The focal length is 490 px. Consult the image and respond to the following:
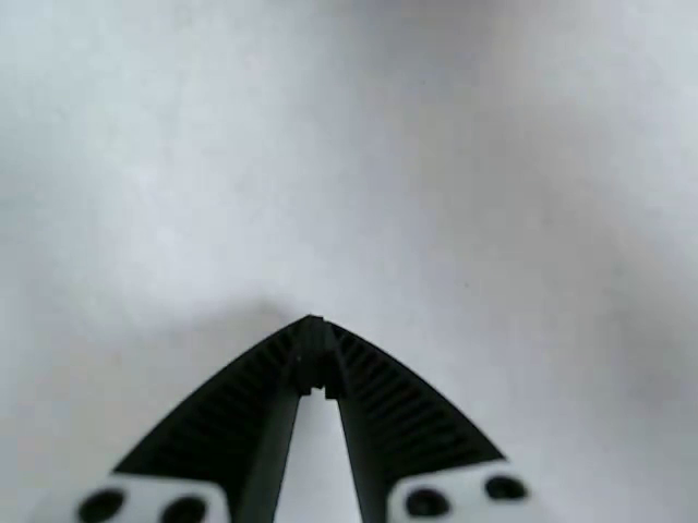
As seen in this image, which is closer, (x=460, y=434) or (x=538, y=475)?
(x=460, y=434)

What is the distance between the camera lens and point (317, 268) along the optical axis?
142 mm

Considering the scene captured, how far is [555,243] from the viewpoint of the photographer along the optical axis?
139mm

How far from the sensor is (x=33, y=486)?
0.141 metres

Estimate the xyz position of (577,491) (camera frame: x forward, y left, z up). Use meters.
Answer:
(0.134, -0.062, -0.063)

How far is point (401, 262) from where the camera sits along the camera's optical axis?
141 mm

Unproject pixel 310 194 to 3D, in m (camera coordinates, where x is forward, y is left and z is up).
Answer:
(0.143, 0.011, 0.019)

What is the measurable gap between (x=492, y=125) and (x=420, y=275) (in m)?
0.048

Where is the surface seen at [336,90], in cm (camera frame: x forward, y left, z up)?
(14.5, 0.4, 5.0)

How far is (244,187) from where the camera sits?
14.4 cm

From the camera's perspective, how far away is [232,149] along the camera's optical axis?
0.477 feet

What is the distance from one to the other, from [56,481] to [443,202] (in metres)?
0.137

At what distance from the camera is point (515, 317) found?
138mm

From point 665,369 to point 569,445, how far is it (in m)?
0.033

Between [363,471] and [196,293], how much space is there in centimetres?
7.8

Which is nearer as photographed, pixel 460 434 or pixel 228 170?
pixel 460 434

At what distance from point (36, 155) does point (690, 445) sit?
0.204m

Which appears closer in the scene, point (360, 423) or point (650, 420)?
point (360, 423)

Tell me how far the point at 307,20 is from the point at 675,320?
5.34 inches

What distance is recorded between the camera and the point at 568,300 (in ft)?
0.452

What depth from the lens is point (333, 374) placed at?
0.375 feet
